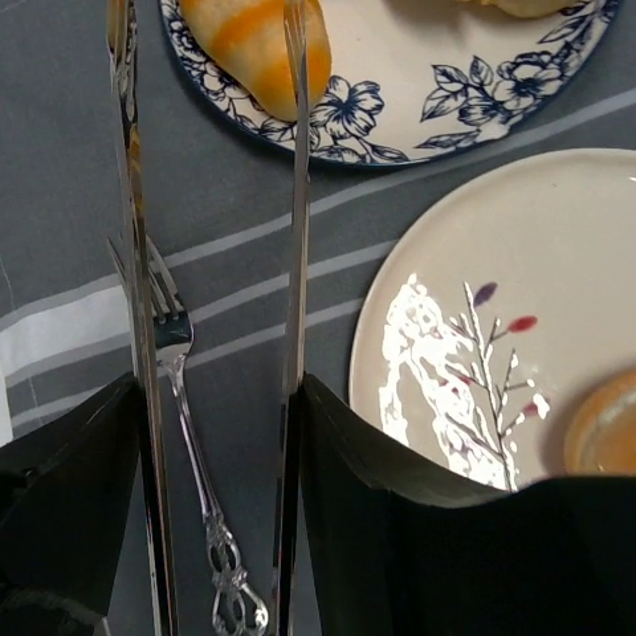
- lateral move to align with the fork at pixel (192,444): Left 1.7 centimetres.
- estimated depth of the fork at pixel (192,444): 24.7 centimetres.
